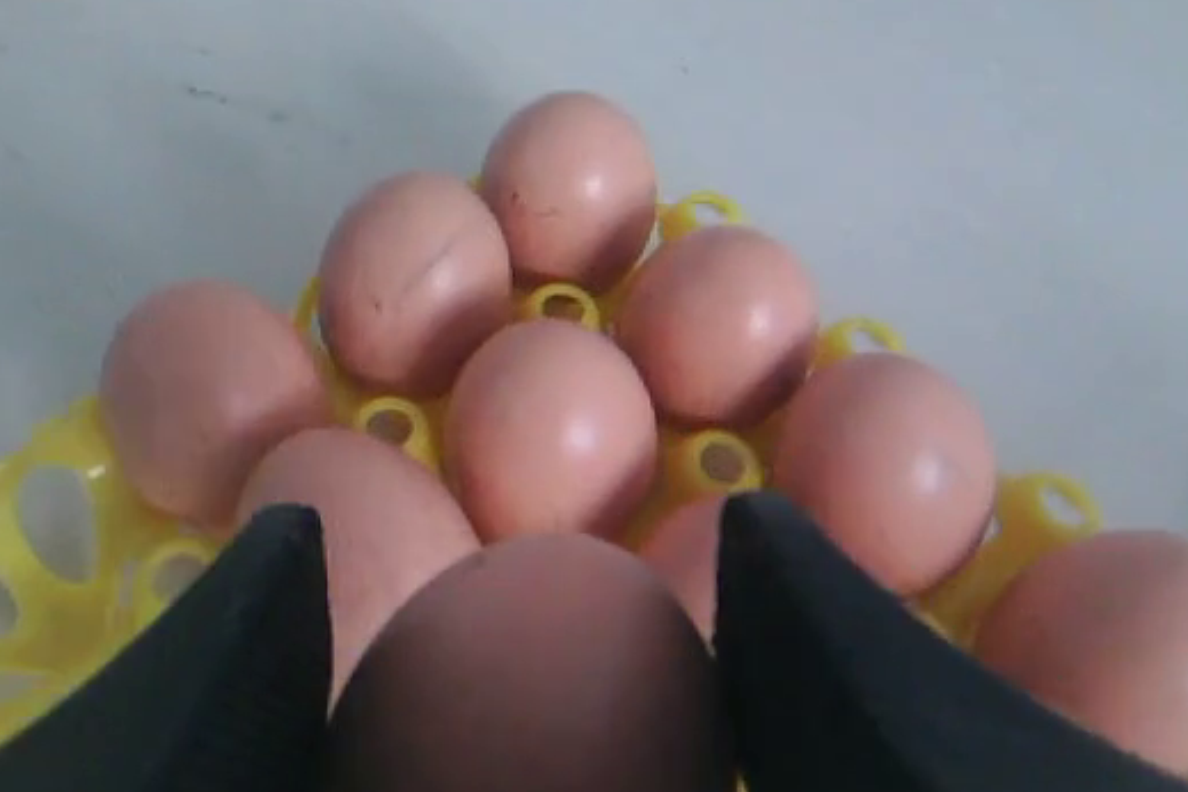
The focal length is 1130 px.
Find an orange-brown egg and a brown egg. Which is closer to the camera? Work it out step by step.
Orange-brown egg: pixel (550, 417), depth: about 20.6 cm
Brown egg: pixel (532, 715), depth: about 9.3 cm
Compare the depths: 9.3 < 20.6
Closer to the camera: brown egg
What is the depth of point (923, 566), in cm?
21.1
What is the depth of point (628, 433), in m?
0.212
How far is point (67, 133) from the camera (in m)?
0.334
